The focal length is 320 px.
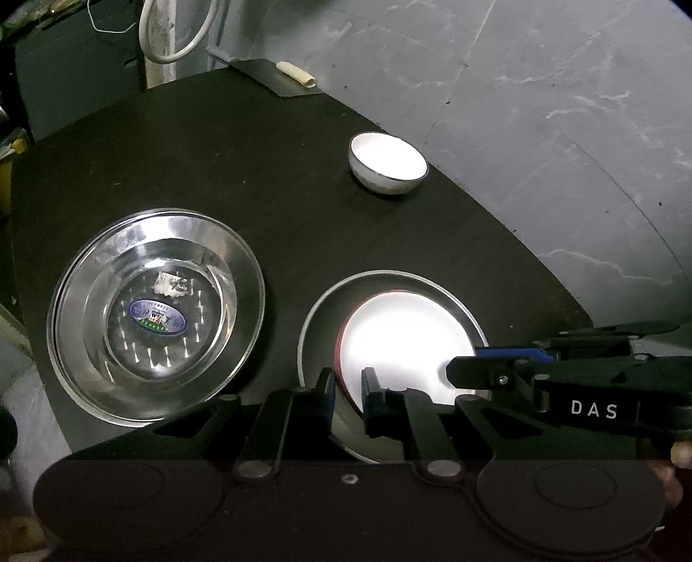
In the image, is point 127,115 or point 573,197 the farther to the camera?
point 127,115

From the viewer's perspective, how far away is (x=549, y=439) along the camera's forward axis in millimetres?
63

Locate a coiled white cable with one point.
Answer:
(181, 34)

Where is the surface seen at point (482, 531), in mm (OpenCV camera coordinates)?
(22, 39, 40)

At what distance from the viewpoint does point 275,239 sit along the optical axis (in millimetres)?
273

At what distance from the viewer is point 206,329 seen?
0.209 meters

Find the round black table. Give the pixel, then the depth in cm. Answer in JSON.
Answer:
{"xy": [259, 151], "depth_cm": 33.2}

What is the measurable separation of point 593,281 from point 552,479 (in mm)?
382

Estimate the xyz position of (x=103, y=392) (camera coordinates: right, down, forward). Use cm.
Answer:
(-15.6, 6.1, 15.3)

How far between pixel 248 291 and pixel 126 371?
0.105 m

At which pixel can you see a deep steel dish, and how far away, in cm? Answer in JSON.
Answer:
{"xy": [156, 315], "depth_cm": 20.2}

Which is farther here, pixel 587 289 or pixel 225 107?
pixel 225 107

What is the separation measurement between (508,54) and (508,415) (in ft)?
1.185

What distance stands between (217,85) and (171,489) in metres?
0.542

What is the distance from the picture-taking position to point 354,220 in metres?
0.307

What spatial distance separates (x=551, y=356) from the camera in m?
0.159

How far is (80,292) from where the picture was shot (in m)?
0.176

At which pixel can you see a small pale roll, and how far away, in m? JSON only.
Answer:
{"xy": [296, 73], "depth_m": 0.434}

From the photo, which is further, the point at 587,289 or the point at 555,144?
the point at 587,289

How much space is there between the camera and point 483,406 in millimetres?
87

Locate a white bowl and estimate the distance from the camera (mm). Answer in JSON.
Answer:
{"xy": [386, 162], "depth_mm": 331}

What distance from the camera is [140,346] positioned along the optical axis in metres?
0.188

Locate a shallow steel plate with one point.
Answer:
[389,276]
